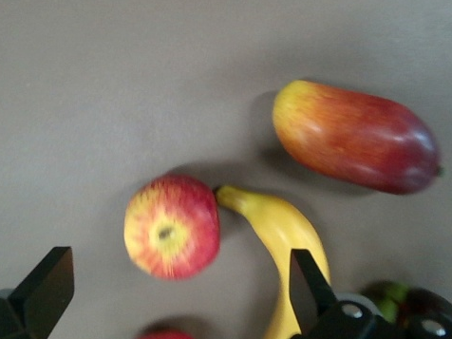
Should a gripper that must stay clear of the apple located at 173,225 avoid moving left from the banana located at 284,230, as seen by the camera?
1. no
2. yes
2
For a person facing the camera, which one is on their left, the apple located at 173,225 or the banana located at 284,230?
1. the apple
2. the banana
2
